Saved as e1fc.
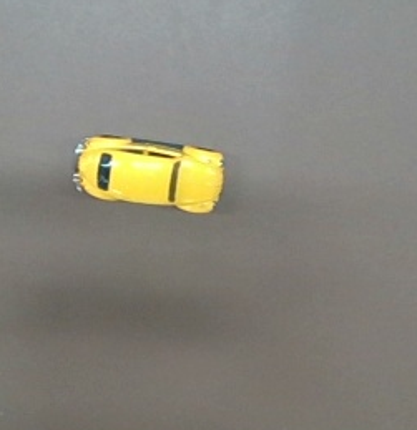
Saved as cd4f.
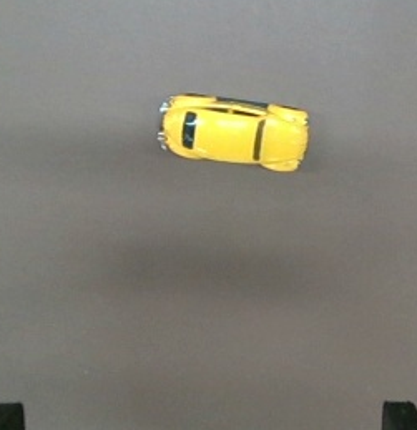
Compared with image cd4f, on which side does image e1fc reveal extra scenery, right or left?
Right
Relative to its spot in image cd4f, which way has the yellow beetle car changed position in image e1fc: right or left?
Left
